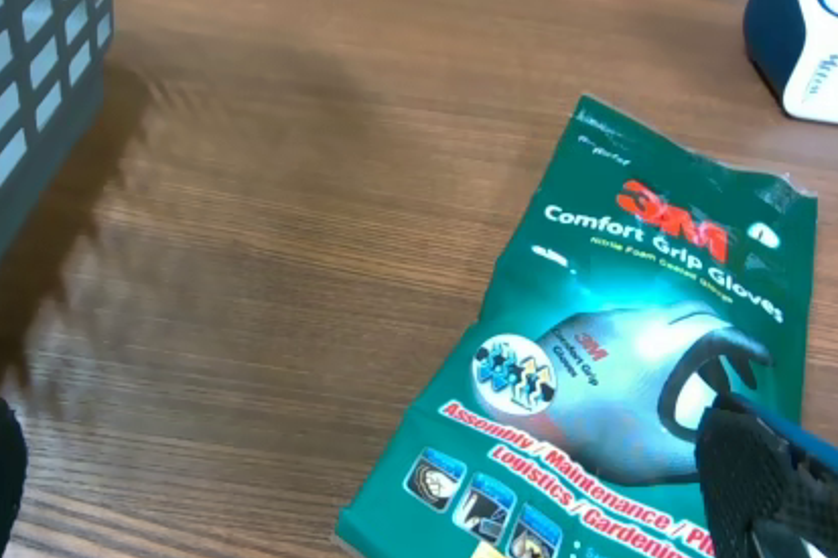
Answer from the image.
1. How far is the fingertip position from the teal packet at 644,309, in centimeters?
~21.4 centimeters.
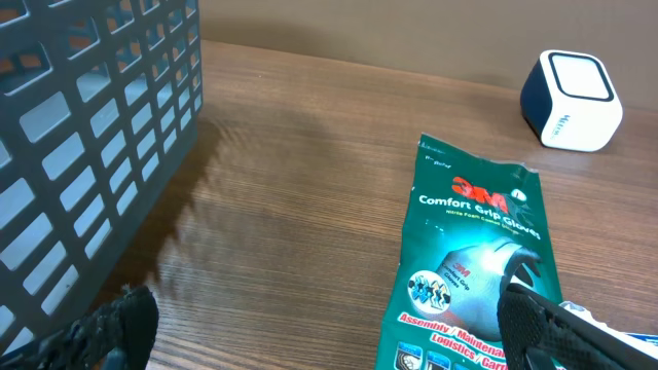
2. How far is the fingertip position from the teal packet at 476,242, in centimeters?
~21.8 centimeters.
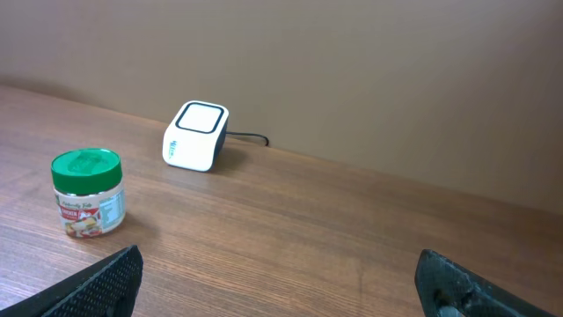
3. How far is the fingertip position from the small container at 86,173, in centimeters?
~28.4 centimeters.
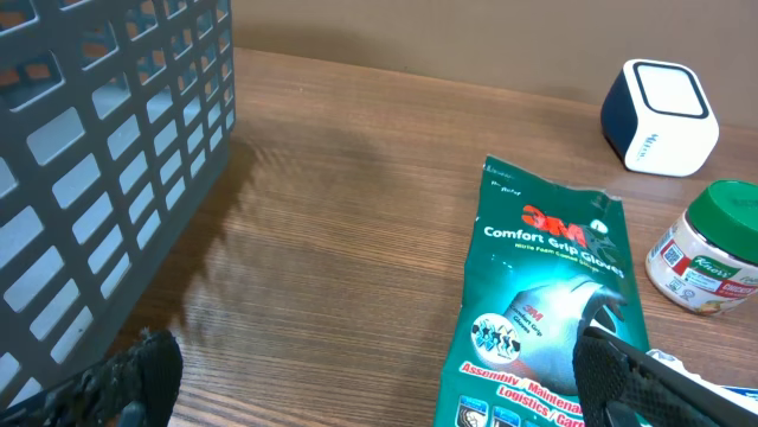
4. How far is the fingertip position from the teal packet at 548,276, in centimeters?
~22.0 centimeters.
